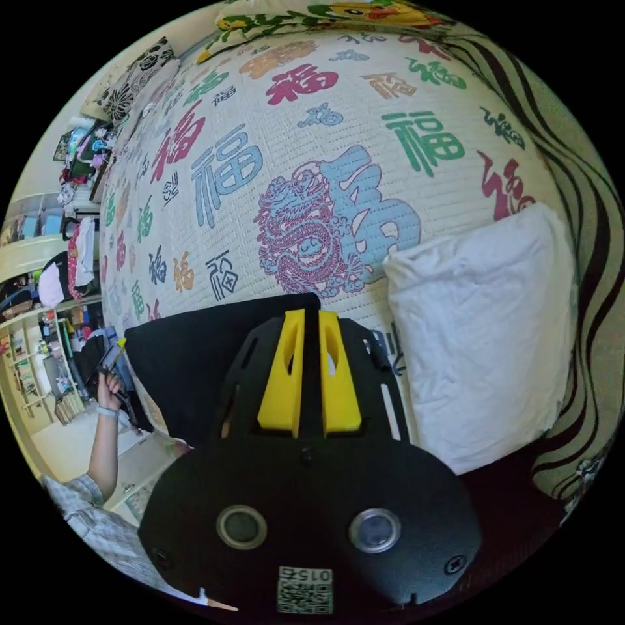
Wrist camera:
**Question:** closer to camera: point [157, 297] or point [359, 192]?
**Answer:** Point [359, 192]

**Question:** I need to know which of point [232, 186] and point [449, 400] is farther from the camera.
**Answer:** Point [232, 186]

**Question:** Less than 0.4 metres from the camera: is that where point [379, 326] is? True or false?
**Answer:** True

